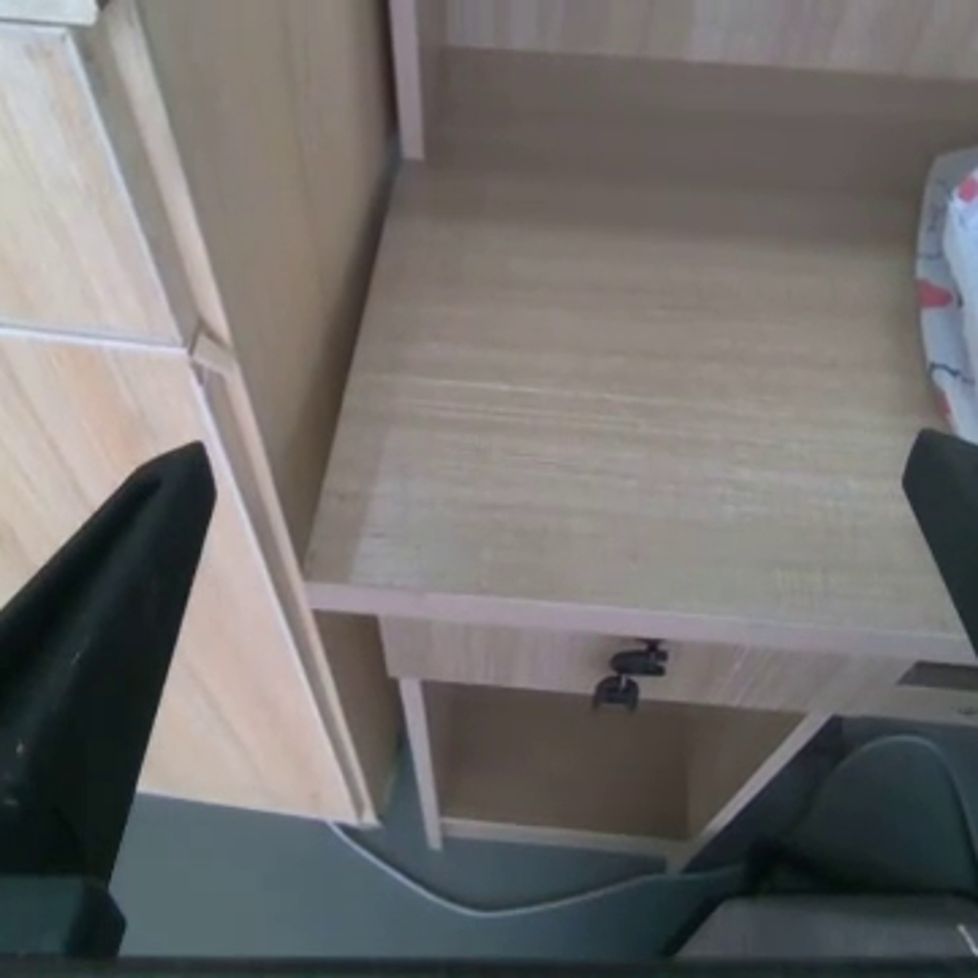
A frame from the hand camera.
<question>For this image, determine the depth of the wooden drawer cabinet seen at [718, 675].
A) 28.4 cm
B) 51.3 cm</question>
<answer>B) 51.3 cm</answer>
